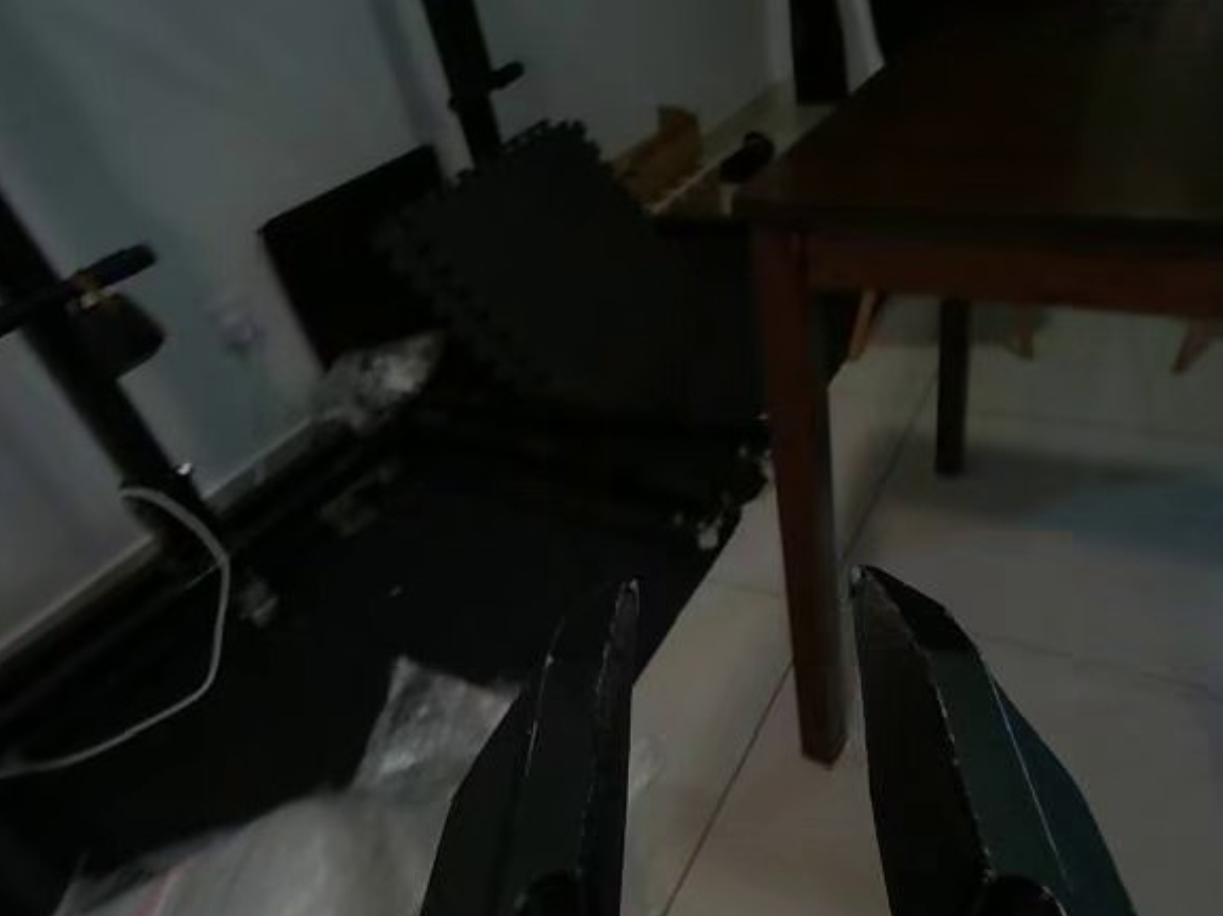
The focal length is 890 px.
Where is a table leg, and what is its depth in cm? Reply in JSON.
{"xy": [796, 369], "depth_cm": 73.8}
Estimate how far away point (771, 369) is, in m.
0.751
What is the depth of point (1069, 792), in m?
0.075
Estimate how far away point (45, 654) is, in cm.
121.3
